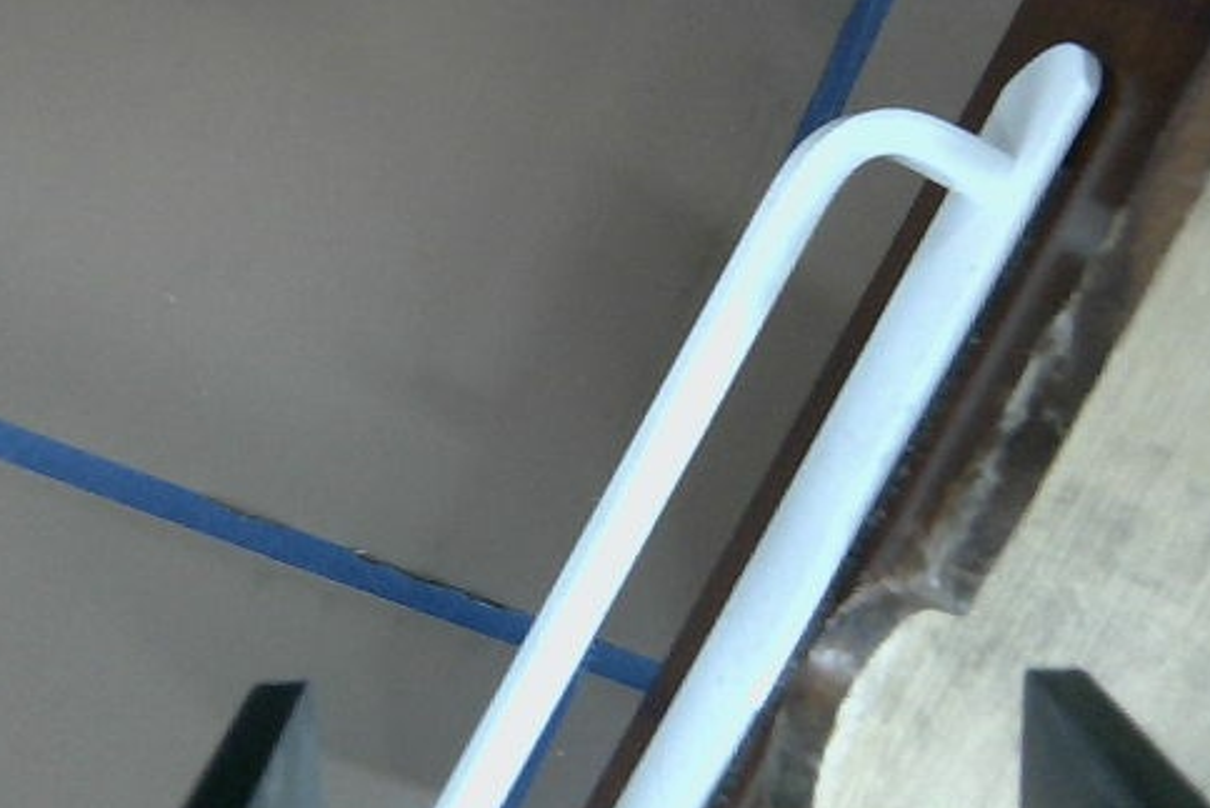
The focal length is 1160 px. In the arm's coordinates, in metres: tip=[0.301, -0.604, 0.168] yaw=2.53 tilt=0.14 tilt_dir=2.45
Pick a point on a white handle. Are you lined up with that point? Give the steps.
White handle: at (996, 173)
Going straight down, the gripper lands at: (538, 424)
Error right in the picture ≈ 0.057 m
Error up in the picture ≈ 0.070 m
Picture right, in the arm's axes = (cos(yaw), sin(yaw)) = (cos(2.53), sin(2.53)) = (-0.819, 0.574)
Picture up, in the arm's axes = (-sin(yaw), cos(yaw)) = (-0.574, -0.819)
Move = error right × picture right + error up × picture up = 0.057 × (-0.819, 0.574) + 0.070 × (-0.574, -0.819) = (-0.087, -0.025) m
New position = tip + move = (0.301, -0.604) + (-0.087, -0.025) = (0.214, -0.629) m
Length of the move = √((-0.087)² + (-0.025)²) = 0.091 m
Lined up (within 0.02 m)? 0.091 ≥ 0.02, so no
